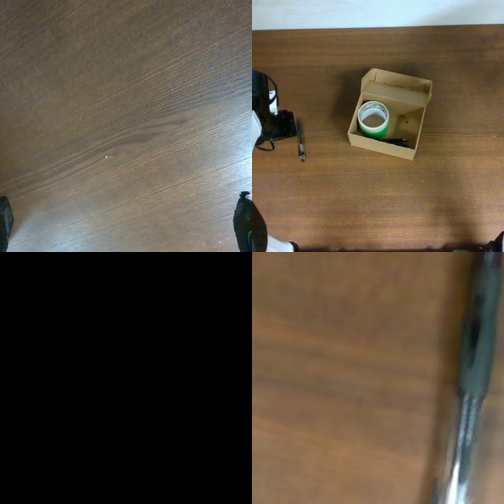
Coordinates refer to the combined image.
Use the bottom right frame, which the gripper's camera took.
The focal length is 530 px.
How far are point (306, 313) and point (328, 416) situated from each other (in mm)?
35

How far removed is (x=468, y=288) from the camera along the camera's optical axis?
0.173 m

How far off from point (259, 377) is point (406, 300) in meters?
0.055

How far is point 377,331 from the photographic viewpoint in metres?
0.175

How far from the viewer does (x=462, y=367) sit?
17.0 cm

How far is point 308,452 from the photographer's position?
0.594ft

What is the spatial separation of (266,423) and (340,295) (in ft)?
0.163

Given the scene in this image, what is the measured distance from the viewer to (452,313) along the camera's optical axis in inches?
6.88

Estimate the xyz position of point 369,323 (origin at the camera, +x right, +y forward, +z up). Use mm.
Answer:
(-3, 174, 18)

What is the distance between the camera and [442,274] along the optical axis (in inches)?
6.79

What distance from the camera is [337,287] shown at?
17.2 cm

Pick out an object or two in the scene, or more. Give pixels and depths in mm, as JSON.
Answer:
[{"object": "pen", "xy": [460, 423], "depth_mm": 178}]

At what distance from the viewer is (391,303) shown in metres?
0.173

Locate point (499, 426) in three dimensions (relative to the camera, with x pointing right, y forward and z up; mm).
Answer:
(41, 182, -17)
